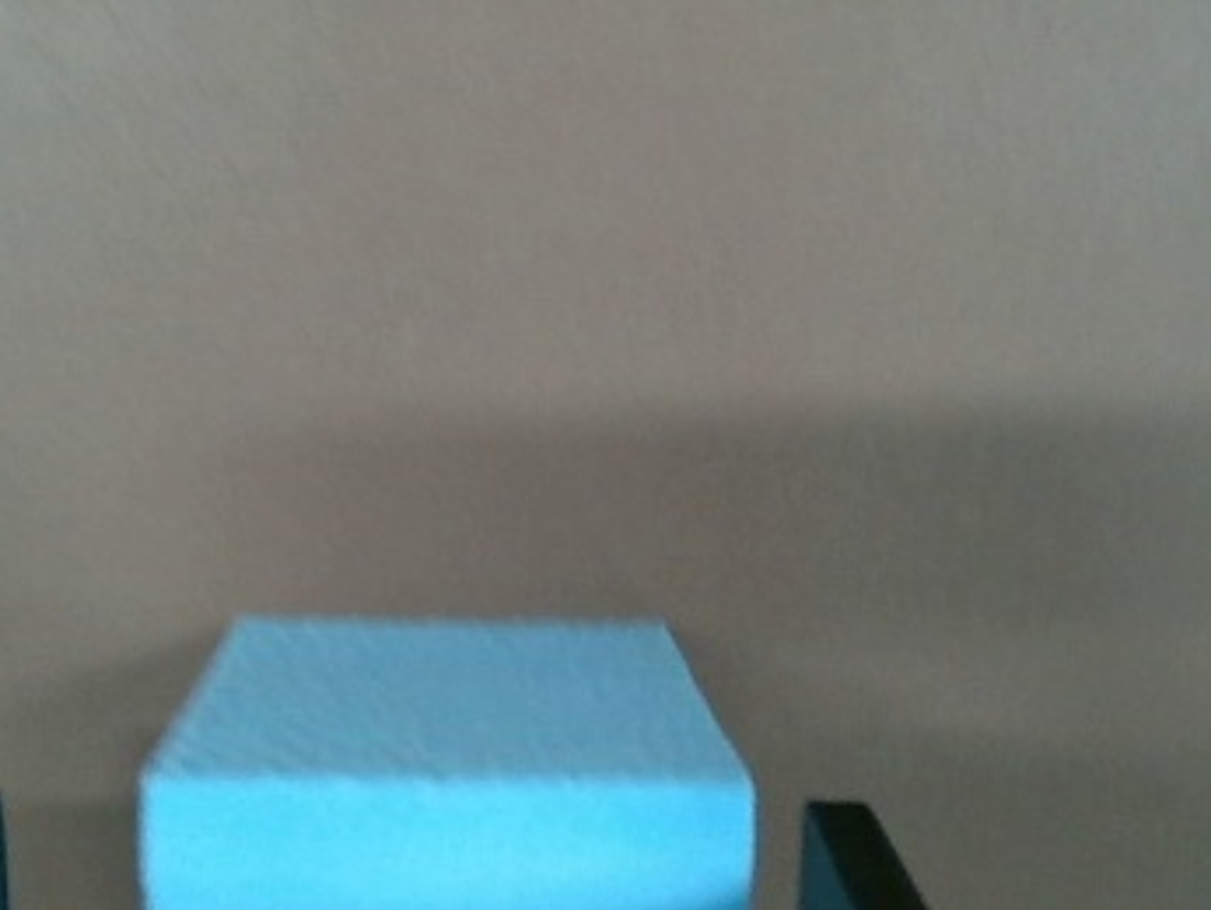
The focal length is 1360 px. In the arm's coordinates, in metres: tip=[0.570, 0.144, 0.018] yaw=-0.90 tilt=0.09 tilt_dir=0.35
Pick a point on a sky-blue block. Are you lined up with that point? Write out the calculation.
Sky-blue block: pixel (439, 894)
Spot straight below the gripper: (416, 830)
Offset right in the image ≈ 0.003 m
Offset up in the image ≈ 0.008 m, ignoring height (the point only appears below the landing spot because of the viewpoint)
Image right, in the arm's axes = (cos(yaw), sin(yaw)) = (cos(-0.90), sin(-0.90)) = (0.622, -0.783)
Image up, in the arm's axes = (-sin(yaw), cos(yaw)) = (0.783, 0.622)
Move = offset right × image right + offset up × image up = 0.003 × (0.622, -0.783) + 0.008 × (0.783, 0.622) = (0.008, 0.003) m
Target = tip + move = (0.570, 0.144) + (0.008, 0.003) = (0.578, 0.147) m
Distance to move = √(0.008² + 0.003²) = 0.009 m
Lined up (within 0.02 m)? 0.009 < 0.02, so yes
